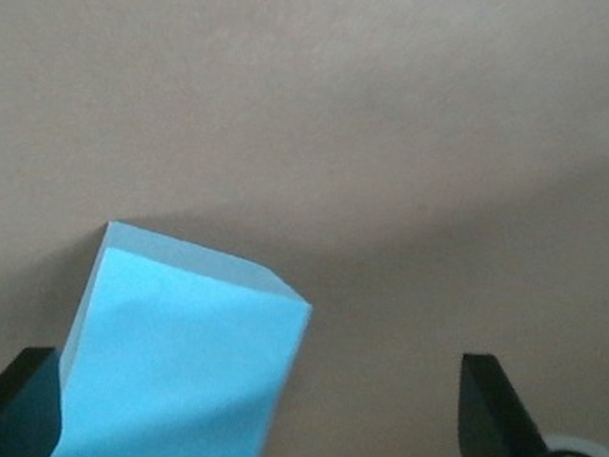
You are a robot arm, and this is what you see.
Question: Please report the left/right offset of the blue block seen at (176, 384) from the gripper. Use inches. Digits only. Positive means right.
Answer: -0.9

